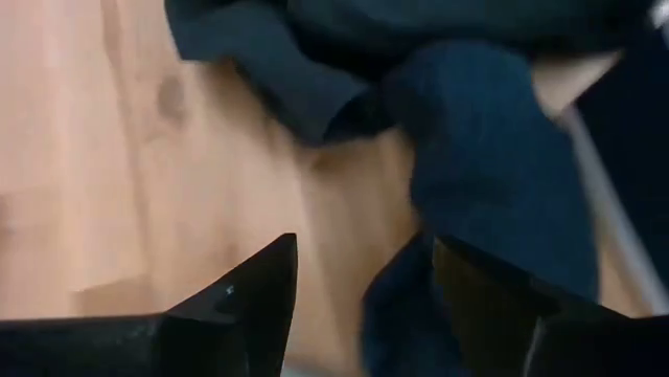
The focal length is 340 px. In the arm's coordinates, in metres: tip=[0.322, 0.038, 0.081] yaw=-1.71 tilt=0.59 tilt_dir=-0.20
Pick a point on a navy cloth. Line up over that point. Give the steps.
Navy cloth: at (491, 167)
Spot straight below the gripper: (351, 258)
Gap right in the image ≈ 0.055 m
Gap up in the image ≈ 0.036 m
Image right, in the arm's axes = (cos(yaw), sin(yaw)) = (cos(-1.71), sin(-1.71)) = (-0.139, -0.990)
Image up, in the arm's axes = (-sin(yaw), cos(yaw)) = (0.990, -0.139)
Move = gap right * image right + gap up * image up = 0.055 * (-0.139, -0.990) + 0.036 * (0.990, -0.139) = (0.028, -0.059) m
New position = tip + move = (0.322, 0.038) + (0.028, -0.059) = (0.350, -0.021) m
Length of the move = sqrt(0.028^2 + (-0.059)^2) = 0.065 m
Lined up already (within 0.02 m)? 0.065 >= 0.02, so no
